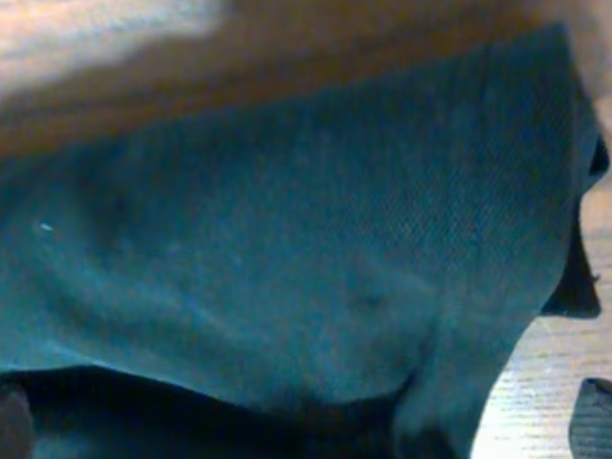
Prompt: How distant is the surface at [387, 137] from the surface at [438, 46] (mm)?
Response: Close to 45 mm.

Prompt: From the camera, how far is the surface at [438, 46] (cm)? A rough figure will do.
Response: Maybe 13 cm.

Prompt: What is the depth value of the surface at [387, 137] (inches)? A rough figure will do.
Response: The surface at [387, 137] sits about 4 in away.

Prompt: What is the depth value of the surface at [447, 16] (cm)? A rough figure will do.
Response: I'd say 12 cm.

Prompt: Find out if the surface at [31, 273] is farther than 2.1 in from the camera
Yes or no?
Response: Yes.

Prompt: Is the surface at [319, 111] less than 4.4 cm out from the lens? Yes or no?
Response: No.

